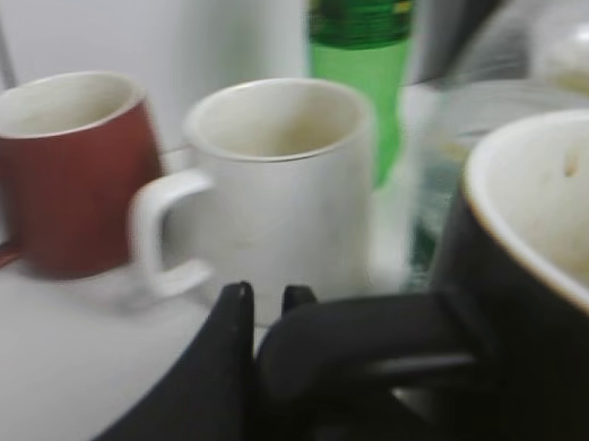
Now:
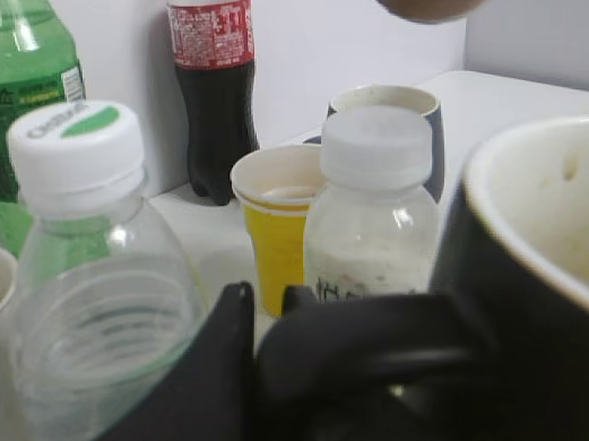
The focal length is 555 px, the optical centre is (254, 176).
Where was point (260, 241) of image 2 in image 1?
hidden
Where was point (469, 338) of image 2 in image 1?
on the gripper
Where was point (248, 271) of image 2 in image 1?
hidden
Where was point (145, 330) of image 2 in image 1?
hidden
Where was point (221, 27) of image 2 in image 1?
out of view
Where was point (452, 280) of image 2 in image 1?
on the gripper
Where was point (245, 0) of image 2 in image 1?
out of view
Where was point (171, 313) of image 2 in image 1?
out of view
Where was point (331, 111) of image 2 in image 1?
out of view
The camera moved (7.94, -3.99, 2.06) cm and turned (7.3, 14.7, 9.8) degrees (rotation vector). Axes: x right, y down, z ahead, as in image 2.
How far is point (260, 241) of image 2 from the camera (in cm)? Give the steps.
Match in image 1: hidden, so can't triangulate
Depth ≈ 29.5 cm
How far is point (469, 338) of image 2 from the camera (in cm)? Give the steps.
Match in image 1: it moves with the camera, so can't triangulate
Depth ≈ 7.4 cm
